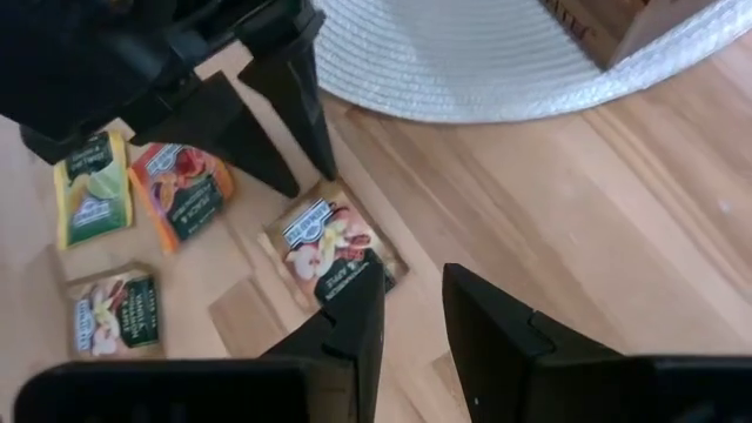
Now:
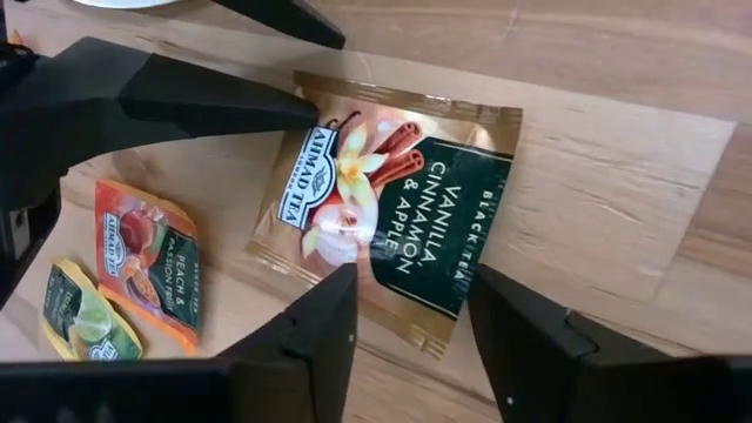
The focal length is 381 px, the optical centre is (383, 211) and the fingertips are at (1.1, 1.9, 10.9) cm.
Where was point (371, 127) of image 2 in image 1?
[351, 223]
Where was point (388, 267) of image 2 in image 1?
[320, 291]
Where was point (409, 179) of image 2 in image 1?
[352, 262]
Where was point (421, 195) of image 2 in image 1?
[352, 272]
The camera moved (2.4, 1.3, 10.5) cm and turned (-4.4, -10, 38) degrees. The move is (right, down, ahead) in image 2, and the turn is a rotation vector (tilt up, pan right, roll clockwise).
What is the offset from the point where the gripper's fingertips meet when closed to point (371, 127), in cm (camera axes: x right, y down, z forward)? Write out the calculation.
Match in image 1: (351, 223)
Lens distortion: small
With the camera's turn undone = (351, 223) rotated by (4.4, 10, -38) degrees = (418, 192)
Parallax in y = 192 − 127 = 65 px
Pixels from centre = 192 − 211 = -19 px
Depth = (focal length × move down − pixels from centre × move ahead) / parallax = (381 × 1.3 − (-19) × 10.5) / 65 = (495.3 − (-199.5)) / 65 = 694.8 / 65 = 10.7 cm
Right of the camera = (x − centre x) × depth / focal length = (371 − 383) × 10.7 / 381 = -0.3 cm
Down from the camera = (y − centre y) × depth / focal length = (127 − 211) × 10.7 / 381 = -2.4 cm
Offset = (right, down, depth) − fingertips = (-0.3, -2.4, 10.7) − (1.1, 1.9, 10.9) = (-1.4, -4.3, -0.2) cm
Between the fingers? no
